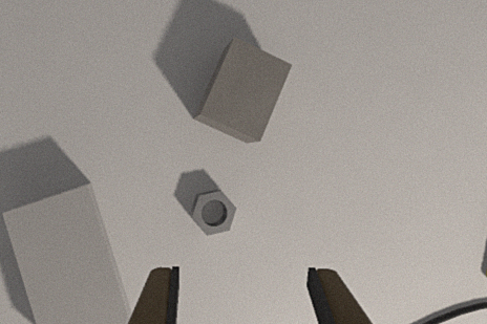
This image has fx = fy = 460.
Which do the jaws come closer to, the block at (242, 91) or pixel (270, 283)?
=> the block at (242, 91)
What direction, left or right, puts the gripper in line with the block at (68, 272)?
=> left
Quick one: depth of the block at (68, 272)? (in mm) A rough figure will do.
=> approximately 324 millimeters
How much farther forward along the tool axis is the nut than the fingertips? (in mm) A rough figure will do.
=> approximately 233 millimeters
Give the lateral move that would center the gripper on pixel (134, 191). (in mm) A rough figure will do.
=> left 66 millimeters
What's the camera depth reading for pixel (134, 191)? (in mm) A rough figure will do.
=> approximately 371 millimeters
